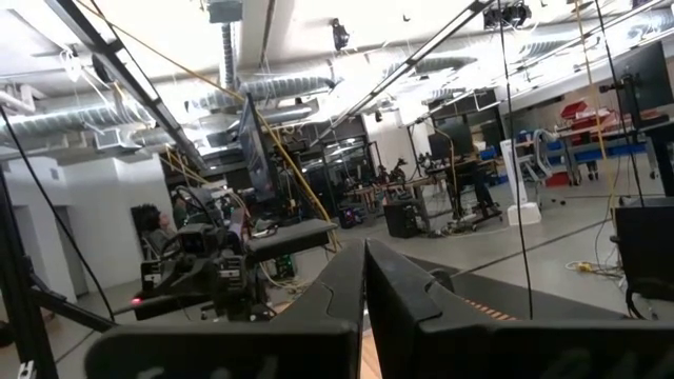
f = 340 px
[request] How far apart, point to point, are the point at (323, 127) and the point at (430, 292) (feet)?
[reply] 18.6
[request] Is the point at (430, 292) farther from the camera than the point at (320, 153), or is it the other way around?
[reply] point at (320, 153)
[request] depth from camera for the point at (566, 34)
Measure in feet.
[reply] 16.4
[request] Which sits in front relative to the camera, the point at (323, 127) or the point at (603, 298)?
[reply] point at (603, 298)
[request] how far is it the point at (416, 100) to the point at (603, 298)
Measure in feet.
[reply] 13.4
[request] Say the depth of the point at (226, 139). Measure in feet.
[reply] 16.3
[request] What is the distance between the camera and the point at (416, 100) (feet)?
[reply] 18.1
